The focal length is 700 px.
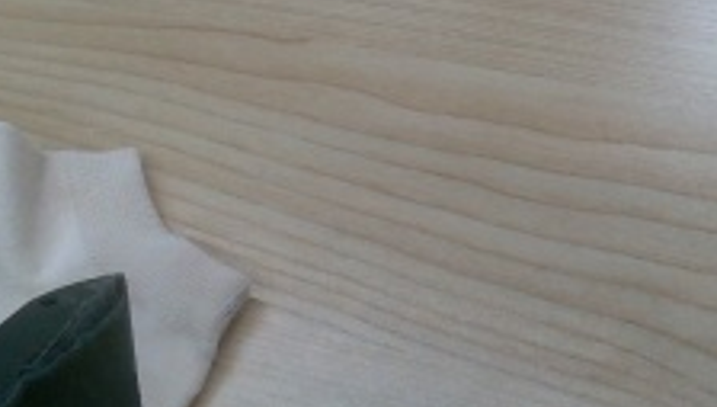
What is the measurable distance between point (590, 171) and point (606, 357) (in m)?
0.05

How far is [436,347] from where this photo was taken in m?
0.14

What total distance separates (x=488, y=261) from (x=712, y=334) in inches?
1.89

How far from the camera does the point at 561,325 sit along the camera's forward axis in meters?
0.14

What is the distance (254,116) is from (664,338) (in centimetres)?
11.9

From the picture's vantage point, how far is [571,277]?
149mm

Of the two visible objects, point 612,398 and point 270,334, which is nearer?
point 612,398

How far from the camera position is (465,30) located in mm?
203

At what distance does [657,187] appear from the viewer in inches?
6.28

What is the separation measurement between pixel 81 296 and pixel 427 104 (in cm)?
12.2

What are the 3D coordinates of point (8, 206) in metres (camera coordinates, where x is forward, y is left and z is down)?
(0.185, 0.092, 0.001)

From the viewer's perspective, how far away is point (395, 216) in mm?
166

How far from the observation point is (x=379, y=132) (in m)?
0.18

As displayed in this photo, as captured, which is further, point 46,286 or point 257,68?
point 257,68

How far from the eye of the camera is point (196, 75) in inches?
8.23

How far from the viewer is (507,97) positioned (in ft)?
0.60

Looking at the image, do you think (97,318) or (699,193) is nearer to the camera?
(97,318)

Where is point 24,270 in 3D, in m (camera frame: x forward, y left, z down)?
(0.174, 0.083, 0.017)

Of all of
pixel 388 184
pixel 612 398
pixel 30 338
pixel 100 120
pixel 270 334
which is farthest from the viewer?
pixel 100 120

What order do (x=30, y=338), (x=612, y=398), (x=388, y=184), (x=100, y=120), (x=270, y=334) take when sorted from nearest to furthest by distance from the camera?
(x=30, y=338) < (x=612, y=398) < (x=270, y=334) < (x=388, y=184) < (x=100, y=120)

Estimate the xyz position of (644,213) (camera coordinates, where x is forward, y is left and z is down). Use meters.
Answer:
(0.156, -0.065, 0.002)

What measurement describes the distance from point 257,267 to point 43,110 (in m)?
0.09

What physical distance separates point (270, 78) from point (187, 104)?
25mm
